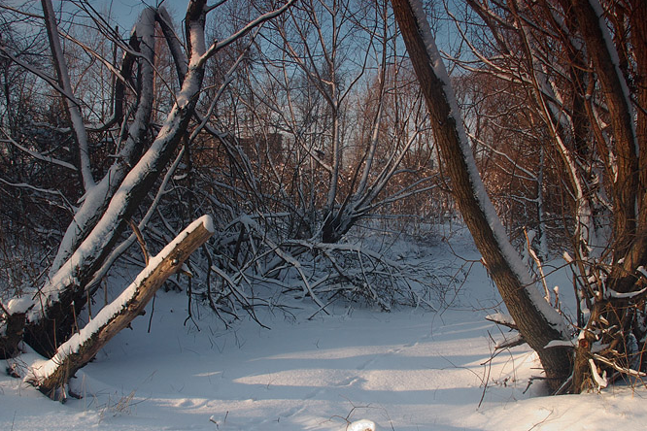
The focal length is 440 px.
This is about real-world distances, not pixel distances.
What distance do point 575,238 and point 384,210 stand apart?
808 centimetres

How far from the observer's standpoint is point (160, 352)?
499 centimetres

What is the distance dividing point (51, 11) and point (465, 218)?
4.34 metres

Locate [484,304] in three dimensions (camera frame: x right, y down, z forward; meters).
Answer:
(3.02, 1.68, 8.29)

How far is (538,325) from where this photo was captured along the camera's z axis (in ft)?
11.2

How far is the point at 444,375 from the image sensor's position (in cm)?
428

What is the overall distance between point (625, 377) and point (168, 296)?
5491mm

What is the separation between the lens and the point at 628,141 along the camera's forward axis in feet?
10.6

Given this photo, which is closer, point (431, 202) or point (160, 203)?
point (160, 203)

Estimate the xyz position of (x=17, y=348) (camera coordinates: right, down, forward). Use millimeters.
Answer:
(-2468, 1070, 3537)

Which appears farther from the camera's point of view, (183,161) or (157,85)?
(157,85)

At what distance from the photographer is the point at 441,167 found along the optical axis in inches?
140

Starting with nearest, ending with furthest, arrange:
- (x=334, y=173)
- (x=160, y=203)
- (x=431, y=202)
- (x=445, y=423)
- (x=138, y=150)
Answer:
(x=445, y=423)
(x=138, y=150)
(x=160, y=203)
(x=334, y=173)
(x=431, y=202)

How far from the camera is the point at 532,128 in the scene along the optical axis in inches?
151

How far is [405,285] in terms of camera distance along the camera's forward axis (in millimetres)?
8074

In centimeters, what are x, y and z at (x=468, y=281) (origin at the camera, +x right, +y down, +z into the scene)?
(352, 159, 1070)

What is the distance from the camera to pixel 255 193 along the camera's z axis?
22.2 ft

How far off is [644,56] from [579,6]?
610 millimetres

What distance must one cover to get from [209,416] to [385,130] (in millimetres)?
9472

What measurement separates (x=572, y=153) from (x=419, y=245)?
11.6 metres

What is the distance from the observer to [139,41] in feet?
15.8

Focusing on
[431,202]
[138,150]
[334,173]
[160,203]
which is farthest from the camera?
[431,202]

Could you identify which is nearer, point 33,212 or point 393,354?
point 393,354
